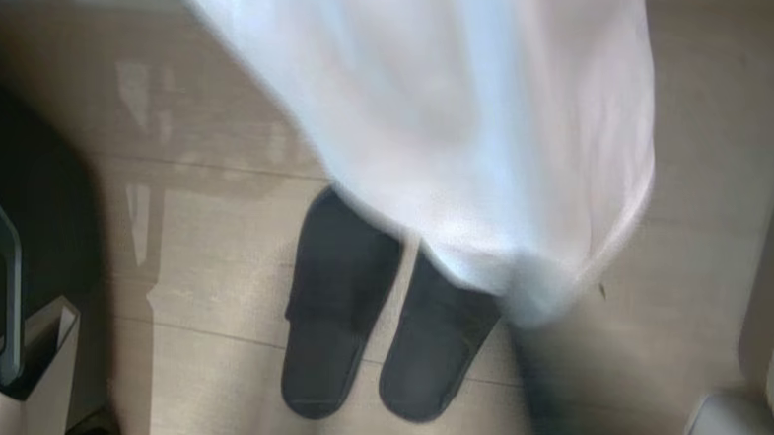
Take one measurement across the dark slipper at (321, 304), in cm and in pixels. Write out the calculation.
Real size ≈ 10.5 cm
Opposite edges: (291, 292), (373, 325)
Size in pixels = sqrt((373 - 291)^2 + (325 - 292)^2) = 88 px
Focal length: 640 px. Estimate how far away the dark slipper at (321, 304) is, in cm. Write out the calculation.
Distance = focal length * real size / size in pixels = 640 * 10.5 / 88 = 76.4 cm
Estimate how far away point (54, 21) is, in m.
0.77
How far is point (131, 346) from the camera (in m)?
0.84
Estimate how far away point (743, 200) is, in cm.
64.1
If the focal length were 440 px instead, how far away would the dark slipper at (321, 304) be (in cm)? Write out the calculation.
Distance = focal length * real size / size in pixels = 440 * 10.5 / 88 = 52.5 cm
